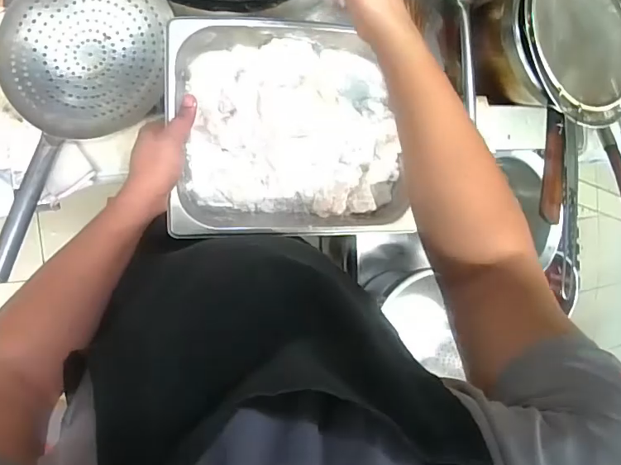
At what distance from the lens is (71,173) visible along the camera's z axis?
0.636 m

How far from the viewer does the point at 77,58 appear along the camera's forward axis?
0.652 meters

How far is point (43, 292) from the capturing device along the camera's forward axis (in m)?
0.412

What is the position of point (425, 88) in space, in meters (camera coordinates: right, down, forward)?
(0.105, -0.126, 0.431)

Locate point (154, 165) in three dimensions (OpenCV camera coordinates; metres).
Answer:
(-0.167, -0.073, 0.530)

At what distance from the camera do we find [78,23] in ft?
2.095

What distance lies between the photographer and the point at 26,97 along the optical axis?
613 mm

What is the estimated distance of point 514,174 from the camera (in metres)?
1.155

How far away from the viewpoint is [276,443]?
0.252 metres

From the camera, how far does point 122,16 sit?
25.78 inches

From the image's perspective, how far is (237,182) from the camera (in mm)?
647
